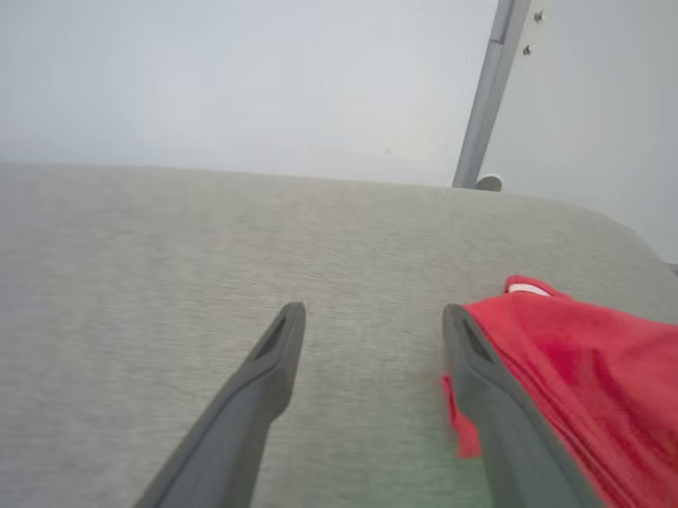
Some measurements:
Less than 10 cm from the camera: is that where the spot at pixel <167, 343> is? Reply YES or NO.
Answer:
NO
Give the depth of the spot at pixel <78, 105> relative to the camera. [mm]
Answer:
Seen from the camera, the spot at pixel <78, 105> lies at a depth of 482 mm.
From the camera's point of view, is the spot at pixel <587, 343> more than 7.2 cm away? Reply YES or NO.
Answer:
YES
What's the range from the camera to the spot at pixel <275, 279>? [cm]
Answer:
Relative to the camera, the spot at pixel <275, 279> sits at a depth of 23.6 cm.
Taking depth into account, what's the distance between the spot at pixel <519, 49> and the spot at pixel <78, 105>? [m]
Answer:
As the crow flies, the spot at pixel <519, 49> to the spot at pixel <78, 105> is 0.606 m.
